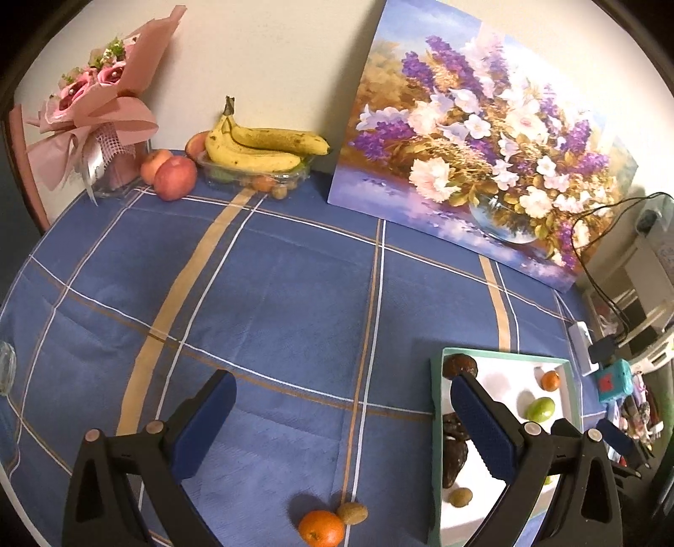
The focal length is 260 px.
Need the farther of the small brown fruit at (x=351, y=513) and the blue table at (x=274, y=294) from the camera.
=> The blue table.
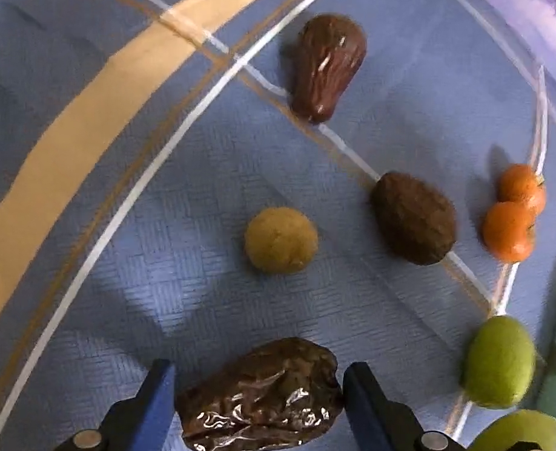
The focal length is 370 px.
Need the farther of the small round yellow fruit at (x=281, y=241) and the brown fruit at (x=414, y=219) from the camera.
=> The brown fruit.
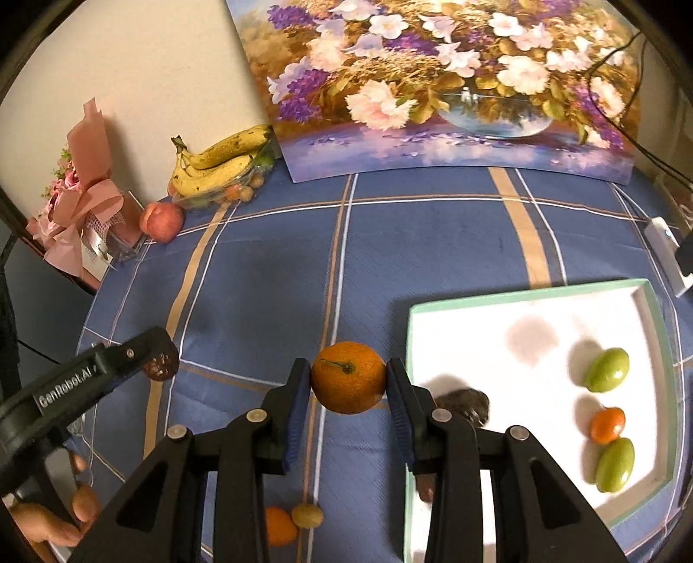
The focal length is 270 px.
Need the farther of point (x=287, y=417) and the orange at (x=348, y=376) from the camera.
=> The orange at (x=348, y=376).
